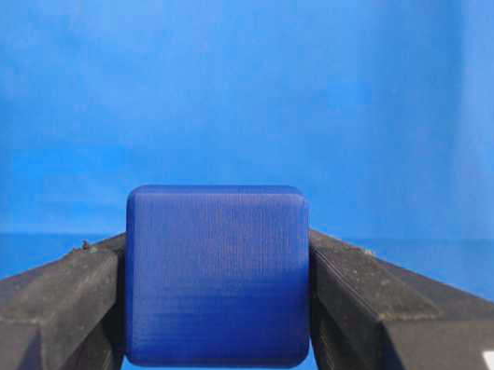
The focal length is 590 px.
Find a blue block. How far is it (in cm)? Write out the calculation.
Pixel: (218, 274)
Opposite edges: (125, 276), (308, 276)
Span in the image = 308 - 125 = 183 px
Real span ≈ 4.2 cm
Depth = focal length × real span / span in the image = 590 × 4.2 / 183 = 13.5 cm
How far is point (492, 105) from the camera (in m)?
0.382
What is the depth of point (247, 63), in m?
0.392
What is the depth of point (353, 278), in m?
0.117
